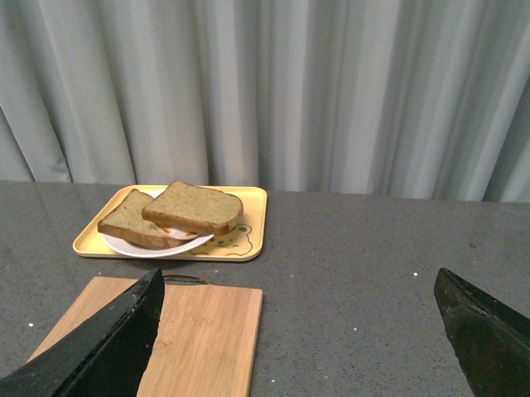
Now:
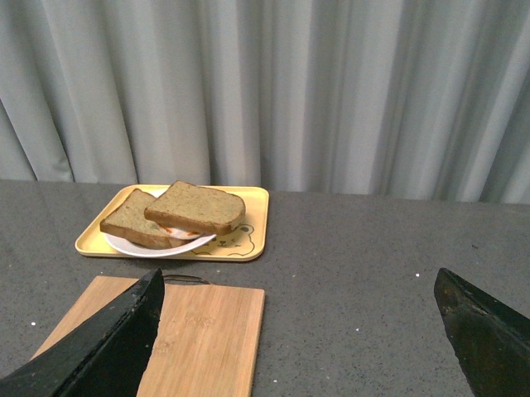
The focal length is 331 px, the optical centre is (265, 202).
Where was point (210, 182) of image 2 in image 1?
[208, 182]
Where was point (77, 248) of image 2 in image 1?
[75, 249]
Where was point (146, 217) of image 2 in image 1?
[143, 218]
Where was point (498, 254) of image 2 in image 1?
[495, 253]
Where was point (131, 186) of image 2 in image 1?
[129, 186]
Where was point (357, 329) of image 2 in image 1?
[355, 328]
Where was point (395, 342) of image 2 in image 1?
[393, 341]
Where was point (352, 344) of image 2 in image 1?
[350, 343]
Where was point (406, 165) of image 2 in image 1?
[404, 165]
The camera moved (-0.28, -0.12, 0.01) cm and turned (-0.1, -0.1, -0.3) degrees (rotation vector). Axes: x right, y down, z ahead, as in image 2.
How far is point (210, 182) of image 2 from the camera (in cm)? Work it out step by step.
In image 1: (208, 182)
Lens distortion: small
Without the rotation = (208, 182) rotated by (0.1, 0.1, 0.3) degrees = (209, 181)
Disparity in x = 209 - 210 = -1 px, too small to triangulate
Depth by eye ≈ 74.4 cm
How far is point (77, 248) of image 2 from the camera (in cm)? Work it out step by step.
In image 1: (75, 249)
Lens distortion: small
Without the rotation = (75, 249) rotated by (0.1, 0.1, 0.3) degrees = (76, 247)
Disparity in x = 76 - 77 = -1 px, too small to triangulate
Depth by eye ≈ 52.8 cm
